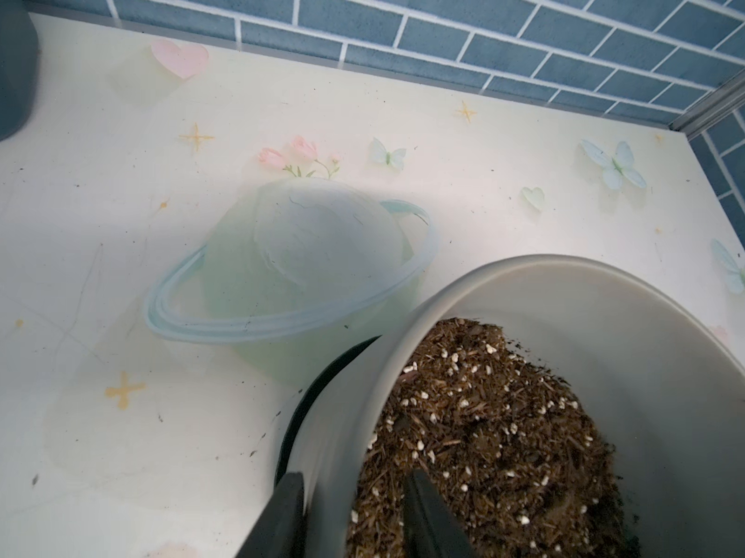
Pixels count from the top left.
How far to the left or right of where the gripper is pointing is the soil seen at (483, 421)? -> right 2.6 inches
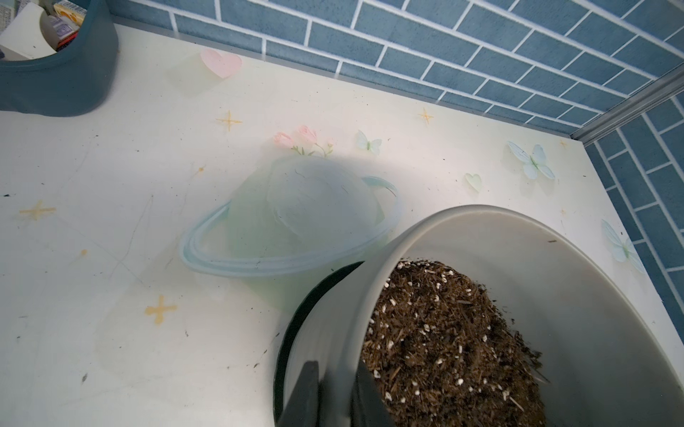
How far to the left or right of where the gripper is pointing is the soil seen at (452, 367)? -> right 3.3 inches
